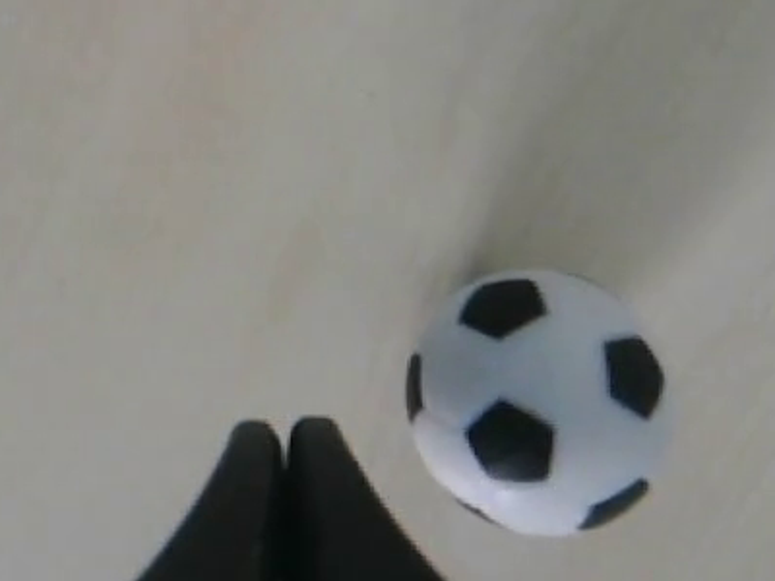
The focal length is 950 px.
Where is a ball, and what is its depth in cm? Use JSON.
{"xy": [535, 390], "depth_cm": 11.3}
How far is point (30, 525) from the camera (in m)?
0.151
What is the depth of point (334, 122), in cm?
13.8
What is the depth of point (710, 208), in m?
0.146
